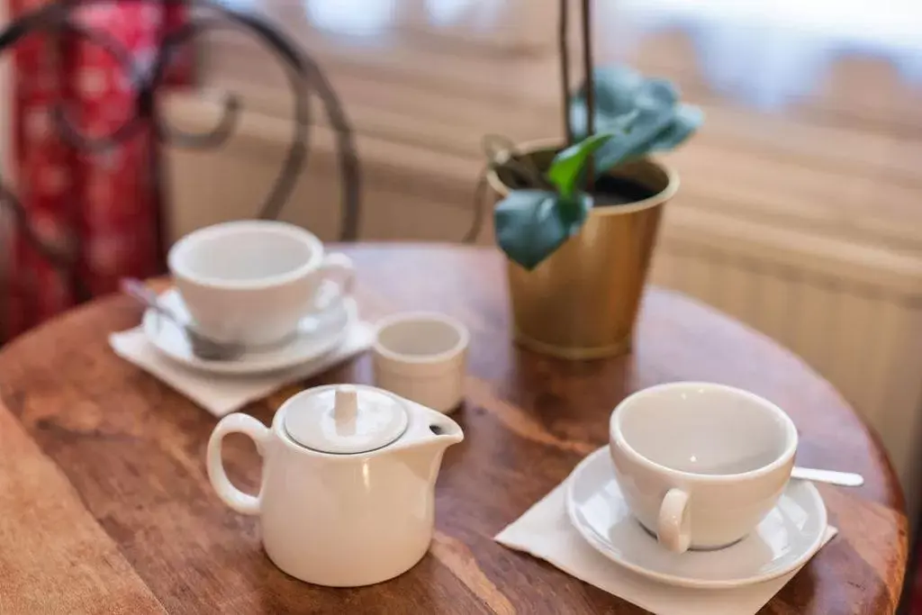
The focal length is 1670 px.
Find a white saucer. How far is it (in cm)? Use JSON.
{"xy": [693, 566], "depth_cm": 96.9}
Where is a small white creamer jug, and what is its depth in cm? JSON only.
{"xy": [342, 483], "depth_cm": 94.3}
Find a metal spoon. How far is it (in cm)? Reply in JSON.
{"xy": [190, 333], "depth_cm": 118.1}
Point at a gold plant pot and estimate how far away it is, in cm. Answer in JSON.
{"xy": [589, 269], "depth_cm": 118.6}
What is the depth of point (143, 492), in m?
1.05
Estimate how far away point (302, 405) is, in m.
0.98
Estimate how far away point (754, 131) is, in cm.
152.1
